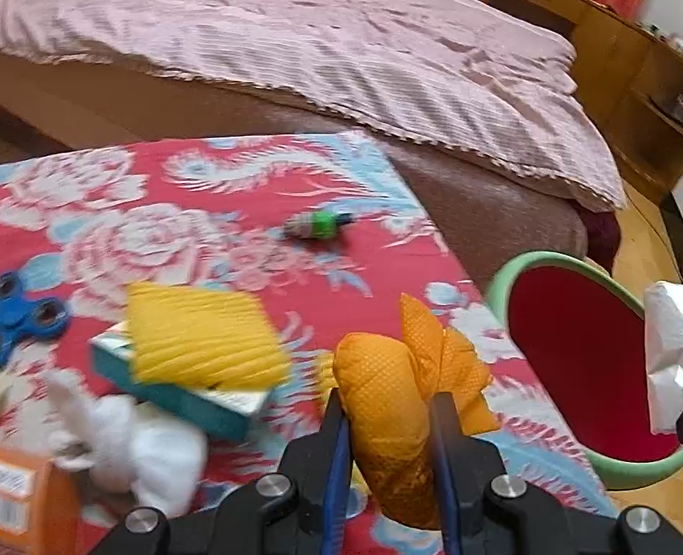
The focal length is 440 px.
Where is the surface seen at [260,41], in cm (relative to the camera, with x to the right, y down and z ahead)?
(-16.6, -45.0, 74.8)

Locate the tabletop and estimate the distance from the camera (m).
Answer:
[232,247], 0.301 m

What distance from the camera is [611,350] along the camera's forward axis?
42.8cm

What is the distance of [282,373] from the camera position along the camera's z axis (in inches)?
7.97

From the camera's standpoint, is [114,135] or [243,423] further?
[114,135]

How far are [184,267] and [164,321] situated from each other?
0.287ft

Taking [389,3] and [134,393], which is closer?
[134,393]

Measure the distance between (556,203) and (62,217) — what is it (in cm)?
67.6

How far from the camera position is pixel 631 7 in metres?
2.067

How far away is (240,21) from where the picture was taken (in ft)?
2.594

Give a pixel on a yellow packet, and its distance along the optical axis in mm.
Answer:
(203,336), 196 mm

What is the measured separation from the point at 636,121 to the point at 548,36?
0.899 metres

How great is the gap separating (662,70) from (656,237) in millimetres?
1045

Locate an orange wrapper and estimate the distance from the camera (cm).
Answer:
(403, 390), 10.8 cm

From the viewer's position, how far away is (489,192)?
0.654 meters

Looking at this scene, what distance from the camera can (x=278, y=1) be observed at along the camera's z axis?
1.057m

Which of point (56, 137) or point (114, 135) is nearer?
point (114, 135)

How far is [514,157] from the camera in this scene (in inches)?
25.34

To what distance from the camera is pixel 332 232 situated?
315 millimetres

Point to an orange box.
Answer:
(17, 497)

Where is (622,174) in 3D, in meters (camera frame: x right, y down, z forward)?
(1.515, -0.585, 2.002)
